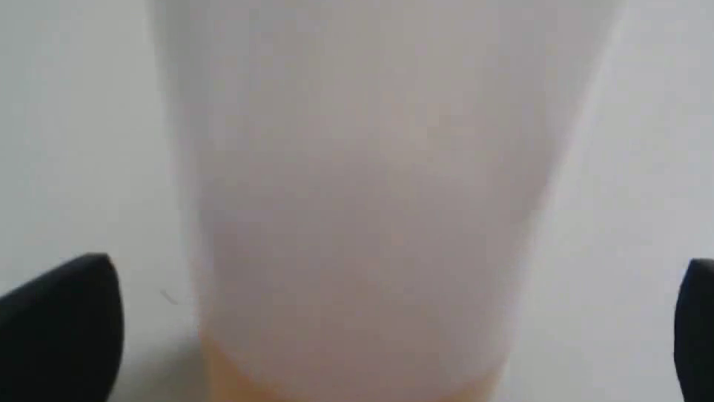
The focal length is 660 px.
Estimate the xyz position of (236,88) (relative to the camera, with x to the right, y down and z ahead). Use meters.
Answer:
(-0.043, -0.040, 0.236)

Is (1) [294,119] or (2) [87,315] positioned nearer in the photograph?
(2) [87,315]

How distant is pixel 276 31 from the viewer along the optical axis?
0.753ft

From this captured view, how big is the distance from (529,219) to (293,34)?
0.103 meters

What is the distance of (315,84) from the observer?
22.5cm

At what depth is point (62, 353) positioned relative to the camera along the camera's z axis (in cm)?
10.5

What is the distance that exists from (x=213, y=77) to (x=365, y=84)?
0.058 meters

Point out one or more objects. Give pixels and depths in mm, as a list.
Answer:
- bottle [377,173]: 228 mm

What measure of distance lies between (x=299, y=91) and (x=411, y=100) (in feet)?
0.128

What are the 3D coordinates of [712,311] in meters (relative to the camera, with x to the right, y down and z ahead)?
(0.057, 0.018, 0.106)

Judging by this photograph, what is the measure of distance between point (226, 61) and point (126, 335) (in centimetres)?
10.6

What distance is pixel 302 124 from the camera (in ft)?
0.741

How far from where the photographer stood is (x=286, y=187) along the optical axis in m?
0.227

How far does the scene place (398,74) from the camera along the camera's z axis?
228 millimetres

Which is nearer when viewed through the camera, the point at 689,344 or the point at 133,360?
the point at 689,344

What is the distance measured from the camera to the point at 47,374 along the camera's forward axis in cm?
10.2

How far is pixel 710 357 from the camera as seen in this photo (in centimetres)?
10.7
